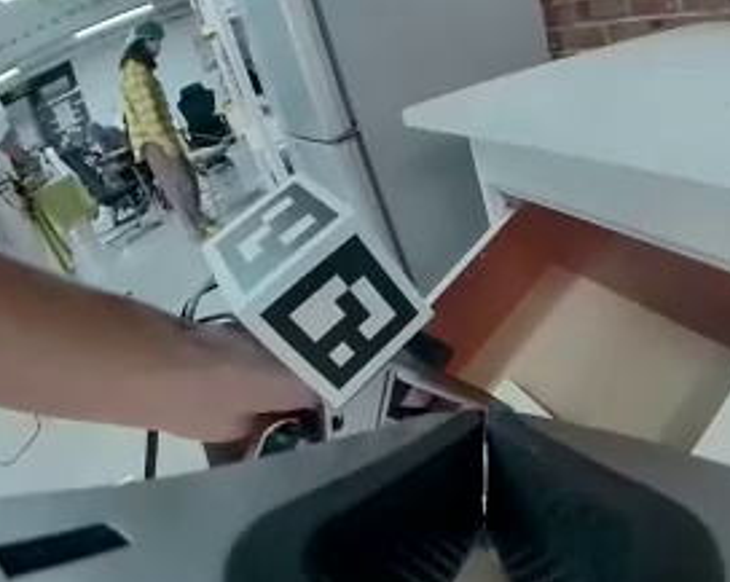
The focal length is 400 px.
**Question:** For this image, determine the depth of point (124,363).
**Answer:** 19.8cm.

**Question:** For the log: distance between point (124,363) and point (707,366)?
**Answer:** 40.4cm.

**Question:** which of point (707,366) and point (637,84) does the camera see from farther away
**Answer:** Point (707,366).

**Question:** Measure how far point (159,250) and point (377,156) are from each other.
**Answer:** 315.9cm.

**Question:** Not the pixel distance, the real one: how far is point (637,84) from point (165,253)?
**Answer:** 349.7cm.

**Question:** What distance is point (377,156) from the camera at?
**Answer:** 71.6cm.

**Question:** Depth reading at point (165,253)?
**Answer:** 323.8cm.

